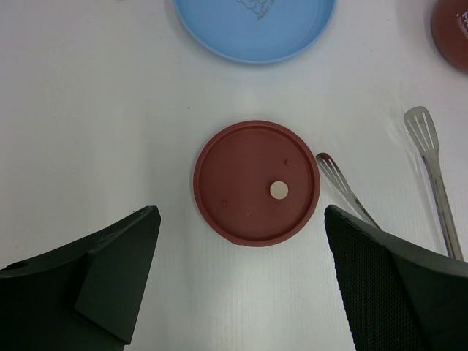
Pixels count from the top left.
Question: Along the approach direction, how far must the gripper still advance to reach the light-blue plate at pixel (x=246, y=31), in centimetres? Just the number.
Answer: 28.3

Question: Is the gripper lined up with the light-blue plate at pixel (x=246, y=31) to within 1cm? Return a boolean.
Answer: False

